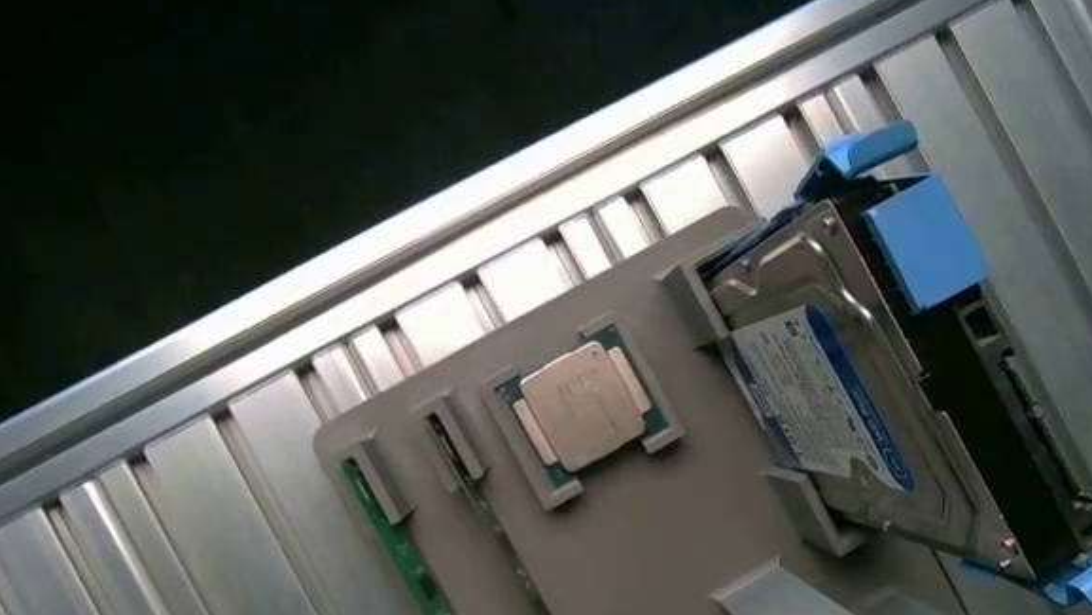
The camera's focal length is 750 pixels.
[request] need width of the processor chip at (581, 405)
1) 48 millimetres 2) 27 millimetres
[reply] 1
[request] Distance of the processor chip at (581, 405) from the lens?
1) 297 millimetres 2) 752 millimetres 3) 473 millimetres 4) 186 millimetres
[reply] 1
